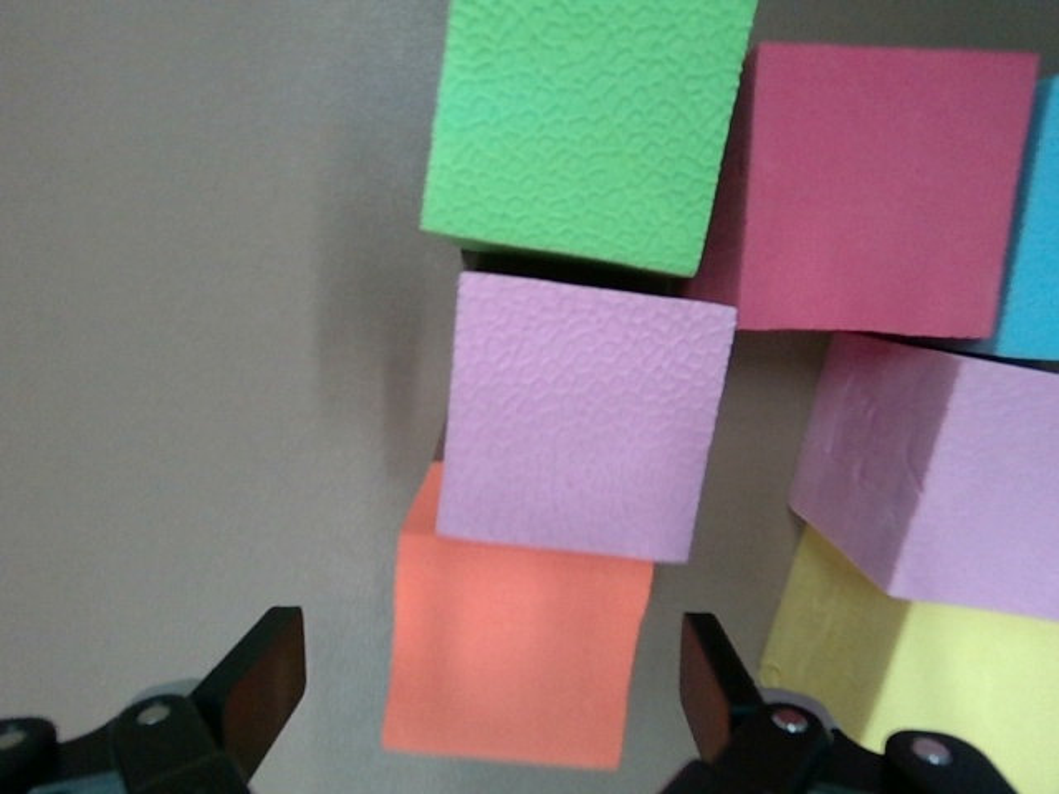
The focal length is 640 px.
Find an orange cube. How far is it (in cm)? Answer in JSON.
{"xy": [515, 664], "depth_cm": 15.4}
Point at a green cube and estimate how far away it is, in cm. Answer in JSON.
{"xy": [579, 123], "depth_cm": 13.0}
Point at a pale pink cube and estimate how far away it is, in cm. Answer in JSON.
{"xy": [579, 414], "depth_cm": 14.0}
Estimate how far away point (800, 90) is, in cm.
13.2
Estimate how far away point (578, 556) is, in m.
0.149
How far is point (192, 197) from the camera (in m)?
0.187
